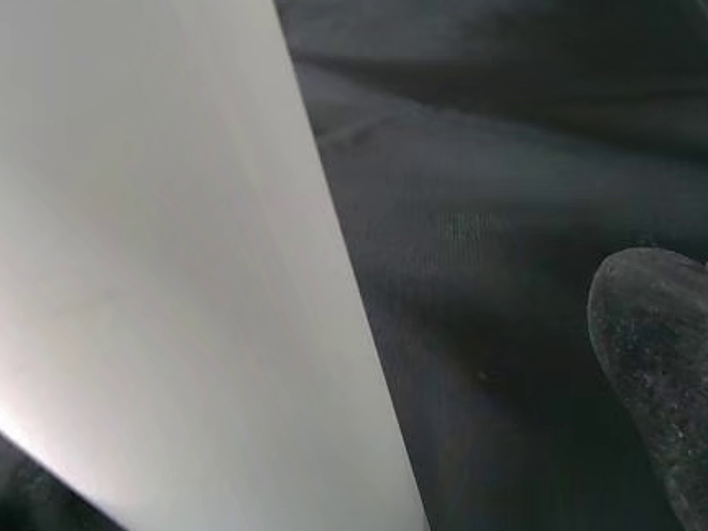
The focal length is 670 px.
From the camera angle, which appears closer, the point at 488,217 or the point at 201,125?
the point at 201,125

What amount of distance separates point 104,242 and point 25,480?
0.024m

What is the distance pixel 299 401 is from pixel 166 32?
0.035m

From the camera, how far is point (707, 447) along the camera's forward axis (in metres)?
0.075

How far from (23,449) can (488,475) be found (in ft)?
0.427

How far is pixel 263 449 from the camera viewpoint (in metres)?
0.064

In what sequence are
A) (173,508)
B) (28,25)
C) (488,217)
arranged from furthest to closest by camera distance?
(488,217) > (173,508) > (28,25)

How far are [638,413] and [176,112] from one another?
7.1cm

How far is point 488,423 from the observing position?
178 millimetres

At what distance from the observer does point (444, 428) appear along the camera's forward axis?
181 millimetres

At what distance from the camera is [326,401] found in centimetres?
6.7

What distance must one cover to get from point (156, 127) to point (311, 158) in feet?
0.058

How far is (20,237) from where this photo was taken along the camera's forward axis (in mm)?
51

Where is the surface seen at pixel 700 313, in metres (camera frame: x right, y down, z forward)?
(0.038, 0.005, 0.074)

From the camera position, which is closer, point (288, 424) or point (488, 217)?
point (288, 424)

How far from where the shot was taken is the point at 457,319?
202 millimetres

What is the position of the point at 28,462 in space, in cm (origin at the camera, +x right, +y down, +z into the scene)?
(-3.0, 1.8, 6.1)

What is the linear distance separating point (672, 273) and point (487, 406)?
0.105m

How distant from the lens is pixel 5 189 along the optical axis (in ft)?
0.160

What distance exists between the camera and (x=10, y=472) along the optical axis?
60 mm

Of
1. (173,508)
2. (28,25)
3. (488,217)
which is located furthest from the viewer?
(488,217)

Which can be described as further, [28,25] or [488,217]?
[488,217]

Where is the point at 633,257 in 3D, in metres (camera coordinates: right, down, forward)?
(0.039, -0.001, 0.093)
